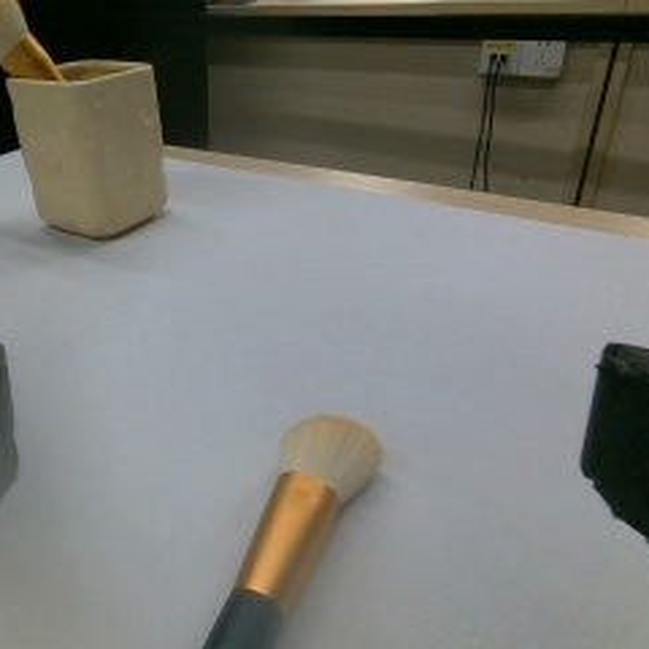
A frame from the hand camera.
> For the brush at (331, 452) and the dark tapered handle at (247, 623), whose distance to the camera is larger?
The brush.
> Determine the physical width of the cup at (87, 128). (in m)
Probably around 0.097 metres.
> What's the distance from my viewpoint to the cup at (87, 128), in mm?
Approximately 380 millimetres.
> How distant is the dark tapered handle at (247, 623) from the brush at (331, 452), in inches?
They're about 2.6 inches apart.
